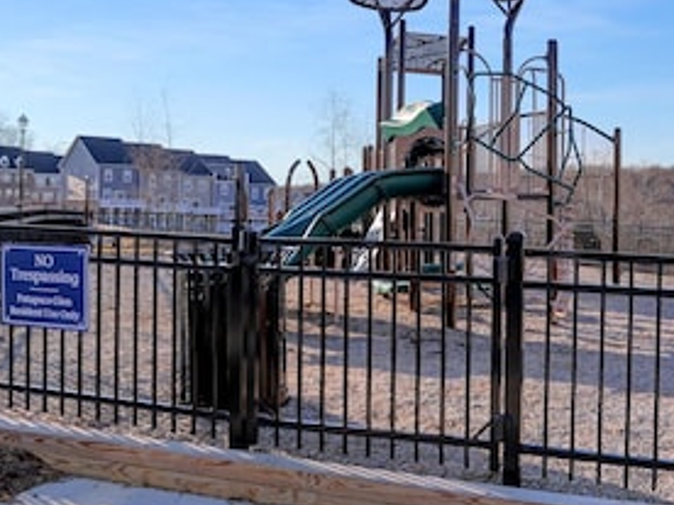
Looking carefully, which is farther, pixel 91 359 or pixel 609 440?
pixel 91 359

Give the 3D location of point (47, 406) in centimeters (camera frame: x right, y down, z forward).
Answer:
(-185, 98, 602)

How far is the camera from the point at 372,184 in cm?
990

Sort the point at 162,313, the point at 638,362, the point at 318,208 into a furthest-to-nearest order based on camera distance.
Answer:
the point at 162,313, the point at 318,208, the point at 638,362

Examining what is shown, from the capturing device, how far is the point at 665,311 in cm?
1075

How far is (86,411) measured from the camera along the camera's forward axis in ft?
19.4

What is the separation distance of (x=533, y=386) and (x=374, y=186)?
381 centimetres

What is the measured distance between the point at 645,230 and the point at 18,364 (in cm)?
1907

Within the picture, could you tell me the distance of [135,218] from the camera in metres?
26.8

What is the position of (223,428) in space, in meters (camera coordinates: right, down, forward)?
(-0.67, 1.07, 5.55)

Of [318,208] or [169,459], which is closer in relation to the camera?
[169,459]

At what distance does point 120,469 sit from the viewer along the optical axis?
5.12 metres

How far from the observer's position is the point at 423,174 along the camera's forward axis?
10.6 m

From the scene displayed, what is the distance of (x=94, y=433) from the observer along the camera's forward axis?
5.27m

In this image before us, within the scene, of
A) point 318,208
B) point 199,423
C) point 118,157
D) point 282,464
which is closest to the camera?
point 282,464

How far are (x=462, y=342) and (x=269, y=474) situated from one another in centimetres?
435

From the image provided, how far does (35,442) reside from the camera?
535 centimetres

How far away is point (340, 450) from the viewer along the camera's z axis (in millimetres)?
5054

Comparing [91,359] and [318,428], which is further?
[91,359]

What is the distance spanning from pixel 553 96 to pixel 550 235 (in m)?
1.88

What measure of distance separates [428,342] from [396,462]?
13.1 ft

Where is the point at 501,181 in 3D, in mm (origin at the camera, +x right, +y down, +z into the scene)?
(2080, -891, 10480)

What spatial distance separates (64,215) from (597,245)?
38.9 feet
